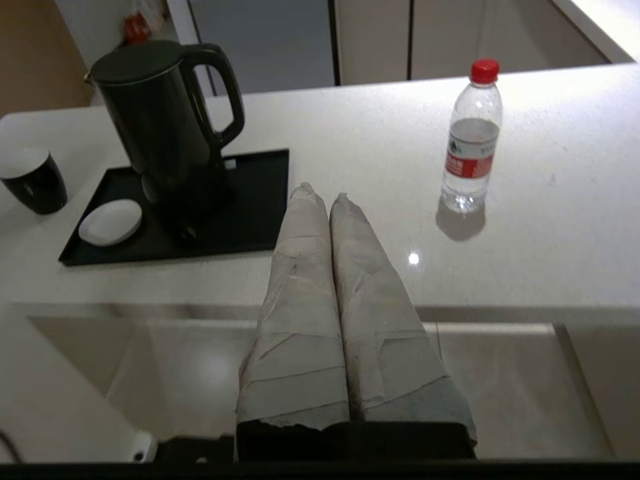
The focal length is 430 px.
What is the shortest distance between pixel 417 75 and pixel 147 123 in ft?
5.91

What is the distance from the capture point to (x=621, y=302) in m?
0.52

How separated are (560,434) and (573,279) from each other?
867mm

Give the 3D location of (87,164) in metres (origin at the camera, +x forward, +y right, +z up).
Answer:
(0.855, -0.478, 0.156)

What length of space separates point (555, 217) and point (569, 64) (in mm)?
862

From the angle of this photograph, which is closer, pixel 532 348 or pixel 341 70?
pixel 532 348

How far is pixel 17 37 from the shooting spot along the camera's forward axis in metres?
2.36

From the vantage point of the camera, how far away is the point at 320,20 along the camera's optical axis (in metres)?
1.93

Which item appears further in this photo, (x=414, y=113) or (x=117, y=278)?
(x=414, y=113)

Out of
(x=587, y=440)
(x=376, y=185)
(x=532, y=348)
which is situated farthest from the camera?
(x=532, y=348)

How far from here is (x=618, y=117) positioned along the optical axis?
2.565ft

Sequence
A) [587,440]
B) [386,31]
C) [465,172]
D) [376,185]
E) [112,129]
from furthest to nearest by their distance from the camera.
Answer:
[386,31] > [587,440] > [112,129] > [376,185] > [465,172]

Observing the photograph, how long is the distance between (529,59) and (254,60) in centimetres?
118.3

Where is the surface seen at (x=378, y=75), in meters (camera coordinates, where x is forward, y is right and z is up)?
(2.116, 0.281, 0.802)

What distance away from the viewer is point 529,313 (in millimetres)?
536

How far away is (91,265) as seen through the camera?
2.114ft

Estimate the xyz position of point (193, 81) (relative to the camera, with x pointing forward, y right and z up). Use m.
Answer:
(0.597, -0.178, 0.224)

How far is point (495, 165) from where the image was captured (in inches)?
28.44

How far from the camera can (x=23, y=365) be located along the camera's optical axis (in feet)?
0.96

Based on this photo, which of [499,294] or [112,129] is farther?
[112,129]

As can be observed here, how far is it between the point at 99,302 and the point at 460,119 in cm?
55.3

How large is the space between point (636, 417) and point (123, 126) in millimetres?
1211

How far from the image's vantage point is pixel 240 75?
2109 millimetres
